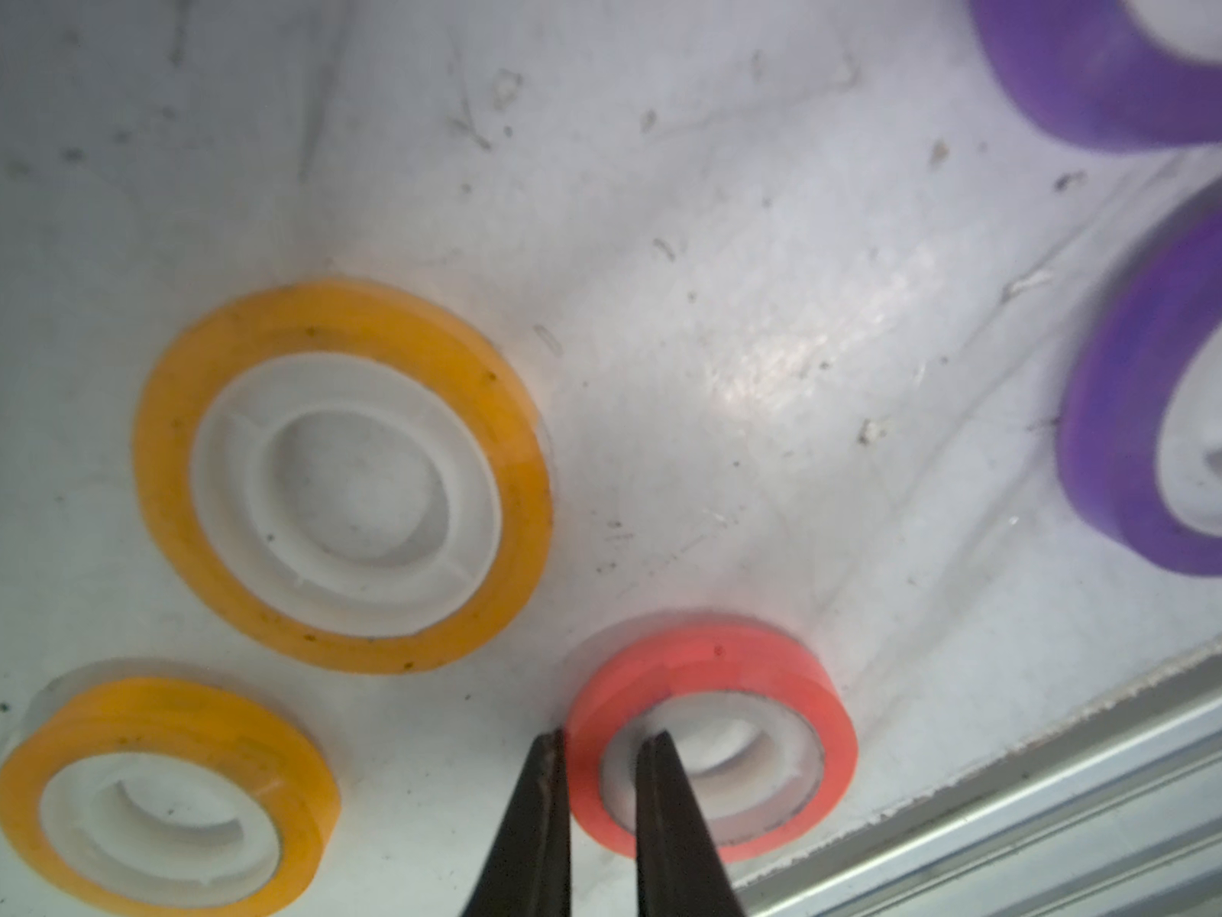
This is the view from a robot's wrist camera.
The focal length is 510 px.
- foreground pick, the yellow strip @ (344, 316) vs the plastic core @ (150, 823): yellow strip
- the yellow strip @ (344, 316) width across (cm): 5.6
